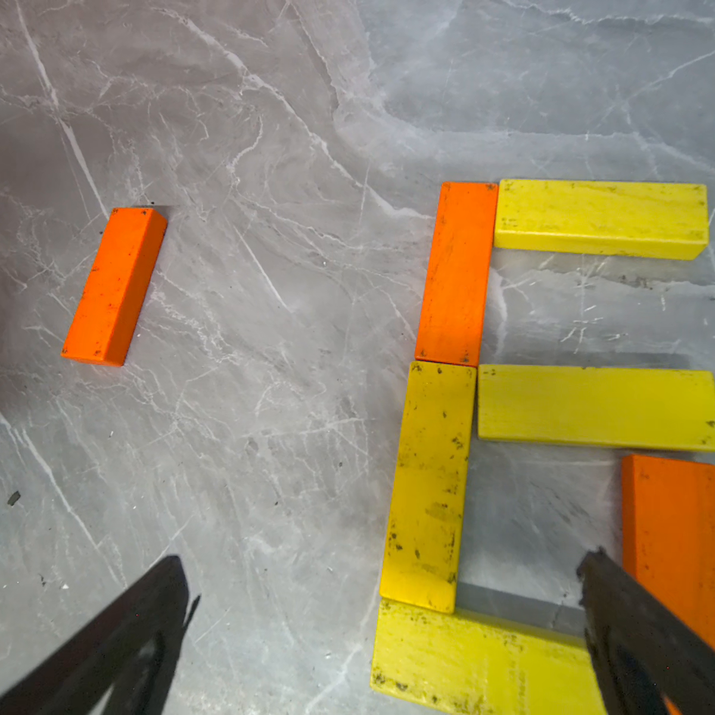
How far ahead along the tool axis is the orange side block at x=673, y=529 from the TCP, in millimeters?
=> about 41 mm
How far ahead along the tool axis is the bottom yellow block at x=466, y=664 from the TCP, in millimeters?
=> about 20 mm
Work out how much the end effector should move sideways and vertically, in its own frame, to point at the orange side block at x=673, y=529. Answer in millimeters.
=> right: 104 mm and down: 32 mm
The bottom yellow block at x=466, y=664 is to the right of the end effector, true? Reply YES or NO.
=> YES
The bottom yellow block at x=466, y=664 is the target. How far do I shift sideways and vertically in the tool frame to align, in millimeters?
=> right: 29 mm and down: 72 mm
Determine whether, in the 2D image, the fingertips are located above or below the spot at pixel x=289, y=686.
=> above
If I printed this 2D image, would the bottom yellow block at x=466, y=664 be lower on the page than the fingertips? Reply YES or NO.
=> YES
